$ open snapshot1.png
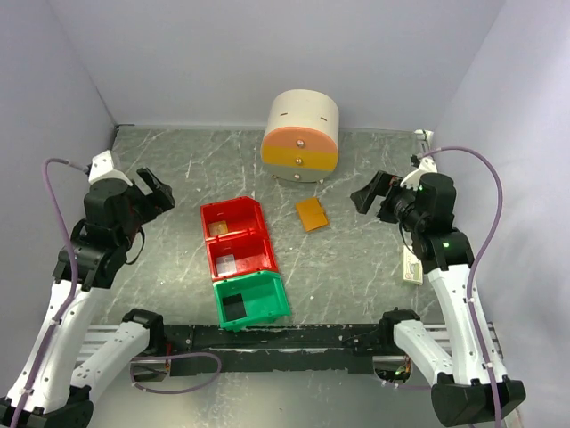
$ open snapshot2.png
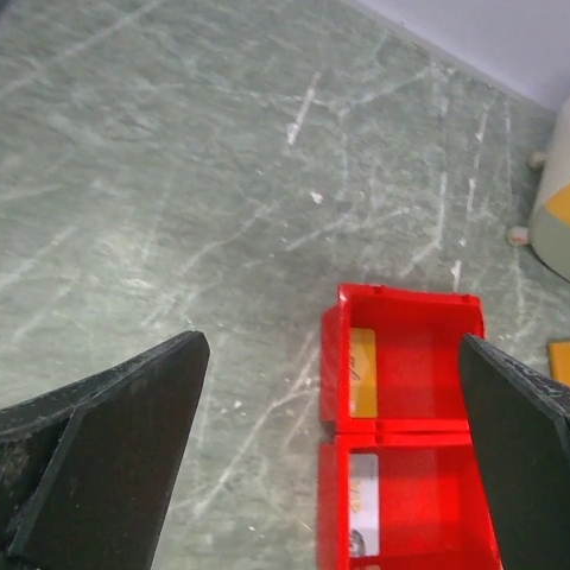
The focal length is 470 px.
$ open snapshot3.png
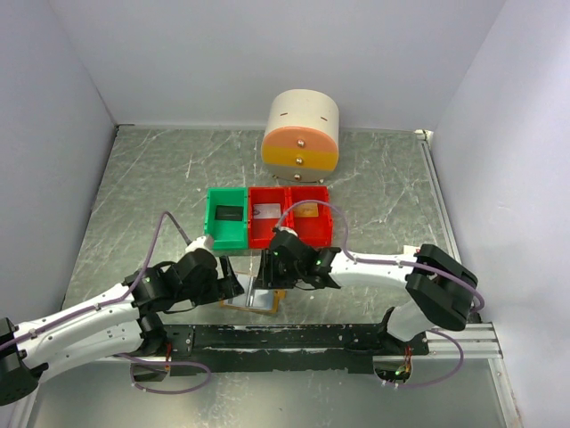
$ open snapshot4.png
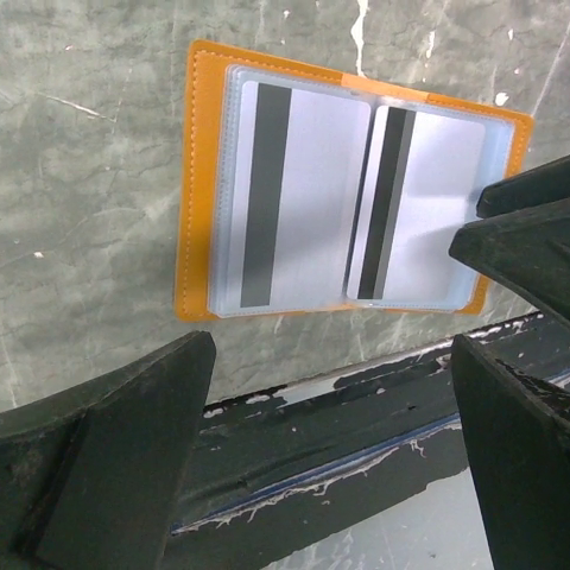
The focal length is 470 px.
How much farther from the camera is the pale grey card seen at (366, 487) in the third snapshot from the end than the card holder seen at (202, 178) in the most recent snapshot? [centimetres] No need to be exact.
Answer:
26 cm
